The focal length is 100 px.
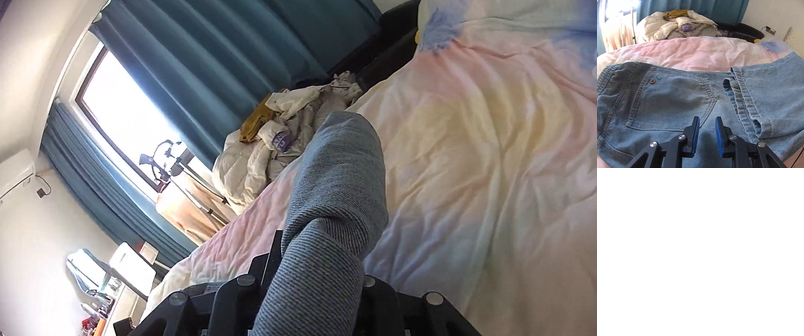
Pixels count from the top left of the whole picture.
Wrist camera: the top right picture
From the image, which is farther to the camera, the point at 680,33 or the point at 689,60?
the point at 680,33

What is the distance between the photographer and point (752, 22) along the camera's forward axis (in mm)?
1201

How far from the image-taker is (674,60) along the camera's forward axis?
1.041 ft

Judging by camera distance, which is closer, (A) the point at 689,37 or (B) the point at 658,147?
(B) the point at 658,147

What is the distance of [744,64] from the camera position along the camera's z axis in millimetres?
379

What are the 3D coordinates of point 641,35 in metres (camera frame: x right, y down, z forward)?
(-0.569, -0.481, 0.688)

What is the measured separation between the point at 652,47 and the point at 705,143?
0.388 metres

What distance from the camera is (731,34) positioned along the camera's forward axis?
86.4 centimetres

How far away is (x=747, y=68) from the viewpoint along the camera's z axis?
20.1 cm

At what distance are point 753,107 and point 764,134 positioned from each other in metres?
0.054

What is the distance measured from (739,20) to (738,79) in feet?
6.048

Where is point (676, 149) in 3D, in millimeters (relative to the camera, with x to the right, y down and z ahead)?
(-20, 49, 58)

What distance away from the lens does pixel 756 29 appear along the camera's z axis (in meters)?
1.173

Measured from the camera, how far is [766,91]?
0.164m

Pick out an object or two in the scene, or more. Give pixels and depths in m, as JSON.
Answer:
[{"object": "light blue denim jeans", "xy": [678, 97], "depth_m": 0.160}]

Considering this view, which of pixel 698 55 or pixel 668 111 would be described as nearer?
pixel 668 111

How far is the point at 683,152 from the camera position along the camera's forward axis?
6.0 cm

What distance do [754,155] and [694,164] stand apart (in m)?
0.079
